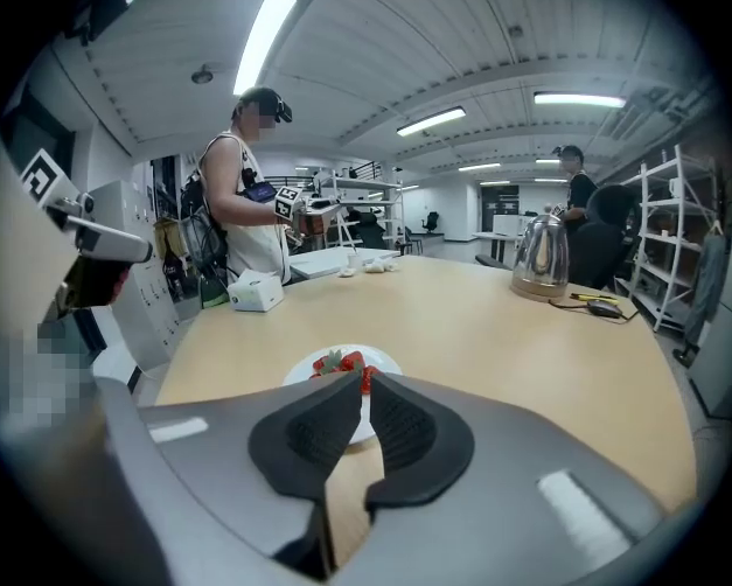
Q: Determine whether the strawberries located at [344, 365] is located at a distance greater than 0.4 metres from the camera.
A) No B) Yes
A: A
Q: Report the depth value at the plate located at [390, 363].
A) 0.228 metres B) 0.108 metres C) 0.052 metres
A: A
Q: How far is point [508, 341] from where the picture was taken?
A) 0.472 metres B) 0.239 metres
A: B
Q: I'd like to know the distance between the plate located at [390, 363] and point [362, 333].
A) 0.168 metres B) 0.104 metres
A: B
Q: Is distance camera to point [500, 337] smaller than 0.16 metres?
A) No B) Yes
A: A
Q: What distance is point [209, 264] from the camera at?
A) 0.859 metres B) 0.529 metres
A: B
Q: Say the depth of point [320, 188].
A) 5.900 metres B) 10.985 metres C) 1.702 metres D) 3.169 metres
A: D
